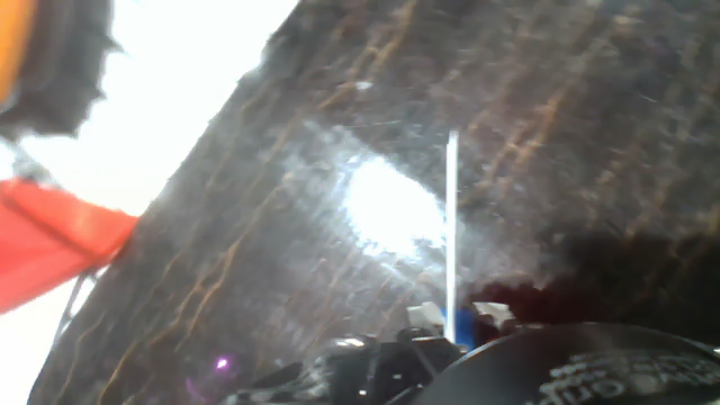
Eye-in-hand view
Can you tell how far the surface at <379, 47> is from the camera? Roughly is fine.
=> 439 mm
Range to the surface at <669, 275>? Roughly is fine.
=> 387 mm
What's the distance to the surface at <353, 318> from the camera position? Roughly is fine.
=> 431 mm
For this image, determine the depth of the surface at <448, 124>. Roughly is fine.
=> 424 mm
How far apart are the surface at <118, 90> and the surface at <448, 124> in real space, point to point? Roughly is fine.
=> 311 mm
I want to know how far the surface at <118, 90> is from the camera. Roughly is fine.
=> 484 mm
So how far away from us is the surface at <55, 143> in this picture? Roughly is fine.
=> 493 mm
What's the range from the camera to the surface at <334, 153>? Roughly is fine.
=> 442 mm
